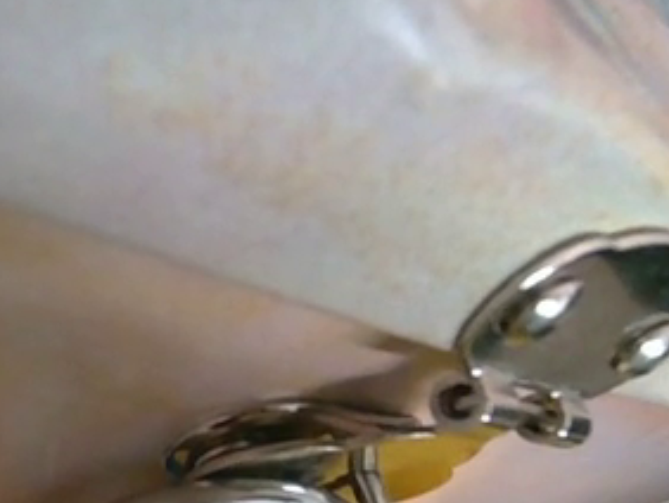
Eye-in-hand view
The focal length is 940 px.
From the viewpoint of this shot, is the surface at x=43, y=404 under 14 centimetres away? Yes.
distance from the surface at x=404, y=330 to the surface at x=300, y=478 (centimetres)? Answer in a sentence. Between the surface at x=404, y=330 and the surface at x=300, y=478, the distance is 1.5 centimetres.
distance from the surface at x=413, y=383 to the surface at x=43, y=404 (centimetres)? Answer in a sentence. The Euclidean distance from the surface at x=413, y=383 to the surface at x=43, y=404 measures 2.6 centimetres.
